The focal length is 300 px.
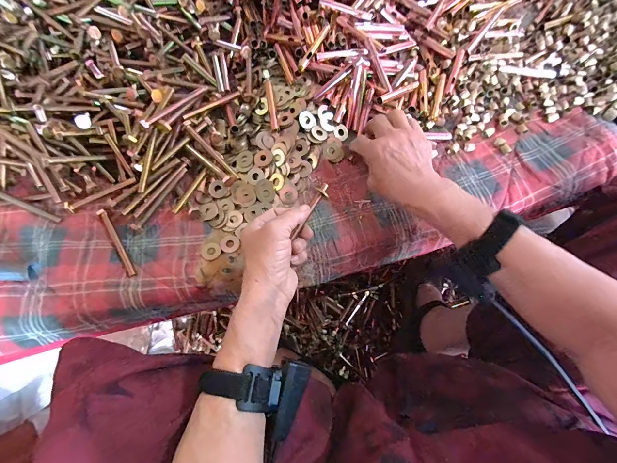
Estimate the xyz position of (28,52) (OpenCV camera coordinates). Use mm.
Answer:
(-440, -281, 464)

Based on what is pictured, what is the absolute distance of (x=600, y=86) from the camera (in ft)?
1.42

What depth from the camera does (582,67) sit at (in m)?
0.45

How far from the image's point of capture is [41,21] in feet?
1.54

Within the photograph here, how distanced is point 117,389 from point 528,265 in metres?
0.38

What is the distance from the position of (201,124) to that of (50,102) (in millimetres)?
227

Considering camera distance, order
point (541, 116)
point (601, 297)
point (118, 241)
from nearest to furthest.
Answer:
point (601, 297) → point (118, 241) → point (541, 116)

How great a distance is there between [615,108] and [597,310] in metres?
0.36

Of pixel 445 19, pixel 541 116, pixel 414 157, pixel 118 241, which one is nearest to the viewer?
pixel 414 157

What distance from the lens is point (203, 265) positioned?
14.77 inches

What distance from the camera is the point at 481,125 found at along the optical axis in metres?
0.43

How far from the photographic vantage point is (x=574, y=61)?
0.45 m

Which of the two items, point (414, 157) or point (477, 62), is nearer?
point (414, 157)

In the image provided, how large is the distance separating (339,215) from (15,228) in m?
0.43

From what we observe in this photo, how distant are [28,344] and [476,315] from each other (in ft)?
2.09

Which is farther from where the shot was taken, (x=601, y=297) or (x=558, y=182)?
(x=558, y=182)

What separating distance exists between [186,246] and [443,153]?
37.6 cm

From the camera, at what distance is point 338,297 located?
0.70 meters

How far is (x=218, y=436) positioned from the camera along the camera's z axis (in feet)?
0.77

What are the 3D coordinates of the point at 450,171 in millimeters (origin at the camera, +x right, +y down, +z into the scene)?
(197, -83, 415)

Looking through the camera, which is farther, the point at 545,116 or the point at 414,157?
the point at 545,116

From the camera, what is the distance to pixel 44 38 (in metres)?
0.47

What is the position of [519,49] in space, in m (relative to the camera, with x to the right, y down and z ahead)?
(0.329, -0.283, 0.464)
